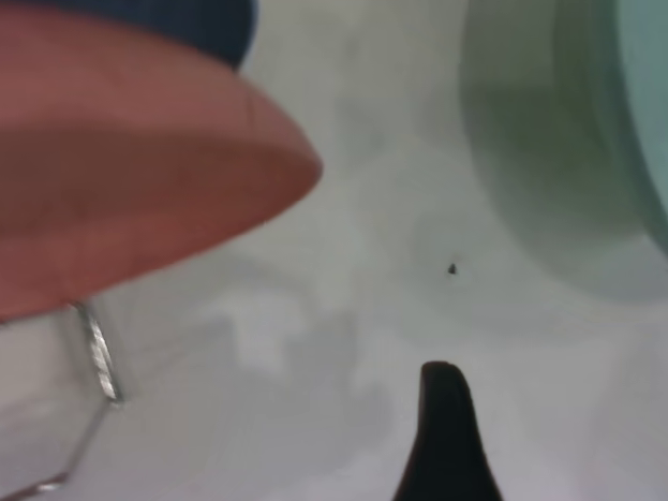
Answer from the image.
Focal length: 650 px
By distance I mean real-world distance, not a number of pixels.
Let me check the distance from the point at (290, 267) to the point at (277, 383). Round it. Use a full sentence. The distance of the point at (290, 267) from the point at (277, 383) is about 5 centimetres.
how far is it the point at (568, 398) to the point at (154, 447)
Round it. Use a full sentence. The point at (568, 398) and the point at (154, 447) sit about 19 centimetres from each other.
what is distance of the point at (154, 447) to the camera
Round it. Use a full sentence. The depth at the point at (154, 447) is 25 centimetres.
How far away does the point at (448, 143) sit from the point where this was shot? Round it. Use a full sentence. From where the picture was taken, the point at (448, 143) is about 30 centimetres away.
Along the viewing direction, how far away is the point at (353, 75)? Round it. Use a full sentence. The point at (353, 75) lies at roughly 29 centimetres from the camera.
